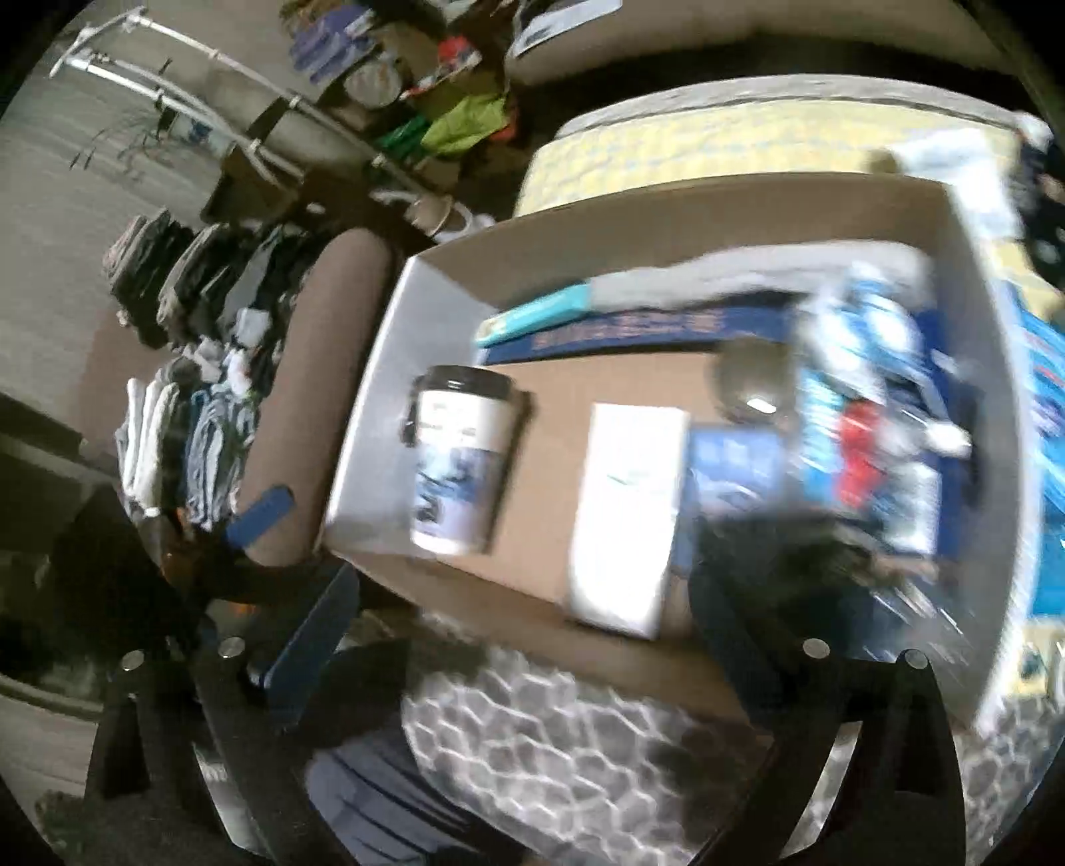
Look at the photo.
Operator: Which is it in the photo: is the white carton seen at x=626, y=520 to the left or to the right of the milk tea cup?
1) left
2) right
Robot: 2
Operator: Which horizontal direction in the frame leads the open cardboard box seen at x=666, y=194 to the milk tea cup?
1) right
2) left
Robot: 2
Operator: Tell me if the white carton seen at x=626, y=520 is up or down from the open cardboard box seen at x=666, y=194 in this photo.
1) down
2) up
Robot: 1
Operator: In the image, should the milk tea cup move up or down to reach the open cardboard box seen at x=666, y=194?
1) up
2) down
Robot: 1
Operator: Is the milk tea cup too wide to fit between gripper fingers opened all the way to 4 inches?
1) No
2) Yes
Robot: 1
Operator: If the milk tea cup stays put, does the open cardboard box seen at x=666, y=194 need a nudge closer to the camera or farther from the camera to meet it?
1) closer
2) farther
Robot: 2
